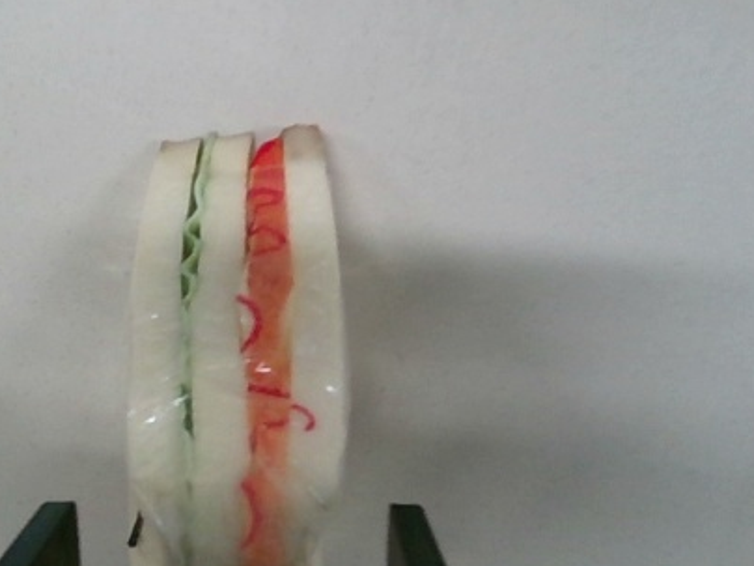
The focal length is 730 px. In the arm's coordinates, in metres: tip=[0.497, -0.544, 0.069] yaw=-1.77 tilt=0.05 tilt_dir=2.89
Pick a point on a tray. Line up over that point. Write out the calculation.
Tray: pixel (586, 212)
Going straight down, the gripper lands at: (237, 529)
Gap right in the image ≈ 0.100 m
Gap up in the image ≈ 0.064 m
Image right, in the arm's axes = (cos(yaw), sin(yaw)) = (cos(-1.77), sin(-1.77)) = (-0.198, -0.980)
Image up, in the arm's axes = (-sin(yaw), cos(yaw)) = (0.980, -0.198)
Move = gap right · image right + gap up · image up = 0.100 · (-0.198, -0.980) + 0.064 · (0.980, -0.198) = (0.043, -0.111) m
Goal = tip + move = (0.497, -0.544) + (0.043, -0.111) = (0.540, -0.655) m
Length of the move = √(0.043² + (-0.111)²) = 0.119 m
Lined up before the move (within 0.02 m)? 0.119 ≥ 0.02, so no
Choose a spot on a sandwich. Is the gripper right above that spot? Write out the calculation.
Sandwich: pixel (241, 400)
Going straight down, the gripper lands at: (237, 529)
Gap right in the image ≈ 0.002 m
Gap up in the image ≈ 0.030 m
Image right, in the arm's axes = (cos(yaw), sin(yaw)) = (cos(-1.77), sin(-1.77)) = (-0.198, -0.980)
Image up, in the arm's axes = (-sin(yaw), cos(yaw)) = (0.980, -0.198)
Move = gap right · image right + gap up · image up = 0.002 · (-0.198, -0.980) + 0.030 · (0.980, -0.198) = (0.029, -0.008) m
Goal = tip + move = (0.497, -0.544) + (0.029, -0.008) = (0.526, -0.552) m
Length of the move = √(0.029² + (-0.008)²) = 0.030 m
Lined up (within 0.02 m)? 0.030 ≥ 0.02, so no
